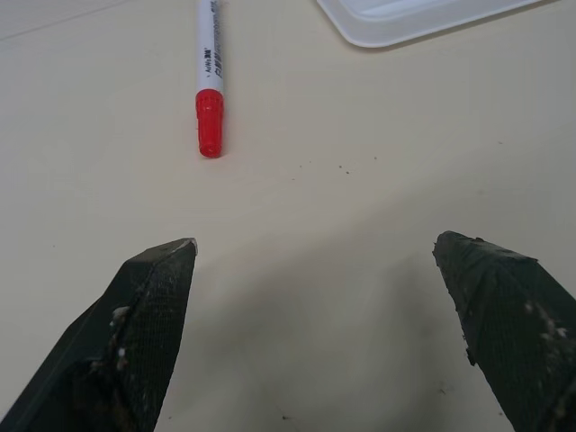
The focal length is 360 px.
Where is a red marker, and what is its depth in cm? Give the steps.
Position in the image: (211, 83)
Opposite edges: (197, 78), (222, 78)
Apparent size = 222 - 197 = 25 px
True size: about 1.2 cm
Distance = focal length * true size / apparent size = 360 * 1.2 / 25 = 17.3 cm
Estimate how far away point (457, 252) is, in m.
0.090
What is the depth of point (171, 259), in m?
0.084
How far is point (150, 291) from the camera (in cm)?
7.1
